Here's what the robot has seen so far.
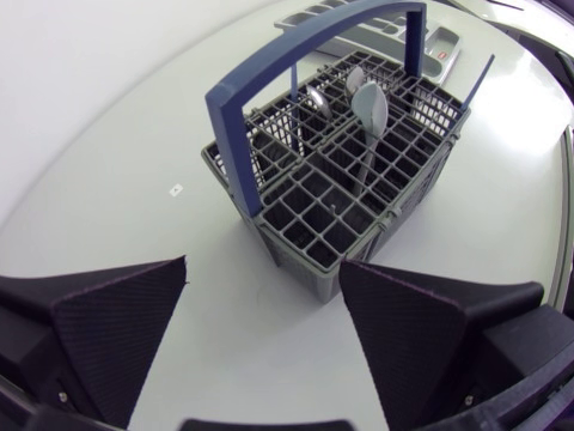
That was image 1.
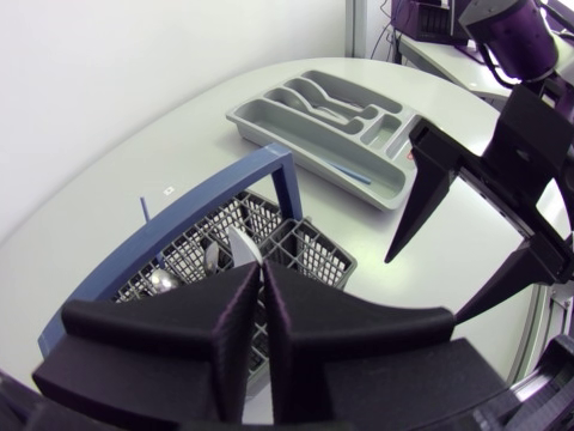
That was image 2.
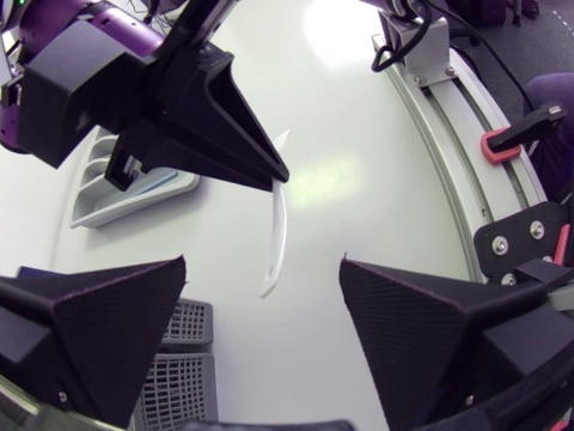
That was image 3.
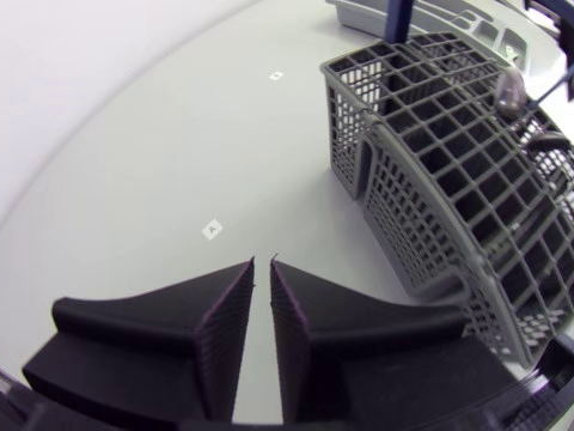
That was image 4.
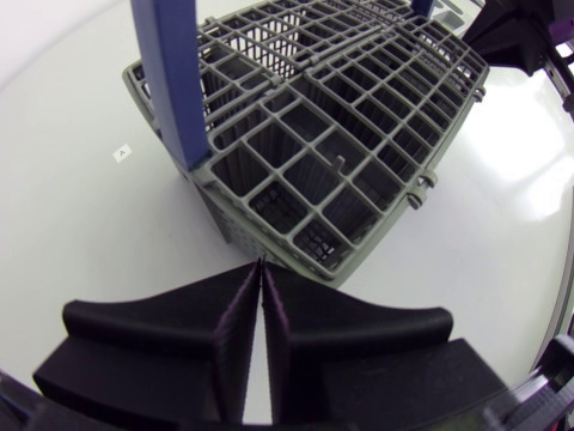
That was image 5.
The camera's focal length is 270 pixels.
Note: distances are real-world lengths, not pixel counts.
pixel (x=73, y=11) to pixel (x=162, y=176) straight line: 44.3 cm.
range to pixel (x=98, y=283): 18.4 cm.
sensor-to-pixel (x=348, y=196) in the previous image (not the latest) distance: 25.2 cm.
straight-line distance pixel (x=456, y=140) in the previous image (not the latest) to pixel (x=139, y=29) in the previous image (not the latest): 52.9 cm.
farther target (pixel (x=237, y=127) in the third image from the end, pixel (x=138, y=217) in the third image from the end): Pixel (x=138, y=217) in the third image from the end.
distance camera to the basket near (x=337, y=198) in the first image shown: 18.4 cm.
